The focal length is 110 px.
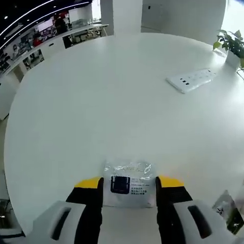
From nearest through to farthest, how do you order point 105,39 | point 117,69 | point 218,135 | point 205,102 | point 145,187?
point 145,187 < point 218,135 < point 205,102 < point 117,69 < point 105,39

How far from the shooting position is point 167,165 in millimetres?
123

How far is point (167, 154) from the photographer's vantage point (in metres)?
0.131

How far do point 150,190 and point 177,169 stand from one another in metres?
0.046

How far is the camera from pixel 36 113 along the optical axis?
0.614 feet

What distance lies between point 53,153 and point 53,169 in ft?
0.080

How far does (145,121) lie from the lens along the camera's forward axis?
160mm

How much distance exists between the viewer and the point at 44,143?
0.486 ft

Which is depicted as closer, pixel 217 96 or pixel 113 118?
pixel 113 118

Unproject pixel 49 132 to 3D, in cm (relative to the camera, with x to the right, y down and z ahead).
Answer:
(-12.8, 1.6, 15.9)

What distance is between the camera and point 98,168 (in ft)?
0.414

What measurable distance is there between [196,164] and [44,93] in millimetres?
360

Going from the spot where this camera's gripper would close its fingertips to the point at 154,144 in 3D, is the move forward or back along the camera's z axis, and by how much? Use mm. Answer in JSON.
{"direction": "forward", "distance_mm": 19}

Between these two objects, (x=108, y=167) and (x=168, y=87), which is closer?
(x=108, y=167)

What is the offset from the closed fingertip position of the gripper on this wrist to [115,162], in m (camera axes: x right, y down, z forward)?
(-0.013, -0.008, 0.009)

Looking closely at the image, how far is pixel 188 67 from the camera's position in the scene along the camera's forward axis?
265mm

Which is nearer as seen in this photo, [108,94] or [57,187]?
[57,187]

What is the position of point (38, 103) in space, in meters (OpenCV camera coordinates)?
(-0.208, -0.049, 0.204)

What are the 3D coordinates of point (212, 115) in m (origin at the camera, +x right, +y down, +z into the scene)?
(0.184, -0.018, 0.163)

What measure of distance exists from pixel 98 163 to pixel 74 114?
9.6cm

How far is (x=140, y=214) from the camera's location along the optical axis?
9.2cm

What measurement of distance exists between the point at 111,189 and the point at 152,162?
62mm

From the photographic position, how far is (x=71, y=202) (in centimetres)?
5.6

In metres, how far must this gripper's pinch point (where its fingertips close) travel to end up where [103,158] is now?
0.033

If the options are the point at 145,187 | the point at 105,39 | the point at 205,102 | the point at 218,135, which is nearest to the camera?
the point at 145,187

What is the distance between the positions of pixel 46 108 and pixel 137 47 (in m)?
0.375

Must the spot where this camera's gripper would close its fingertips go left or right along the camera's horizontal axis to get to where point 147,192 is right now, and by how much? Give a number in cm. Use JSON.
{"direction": "right", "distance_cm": 2.5}
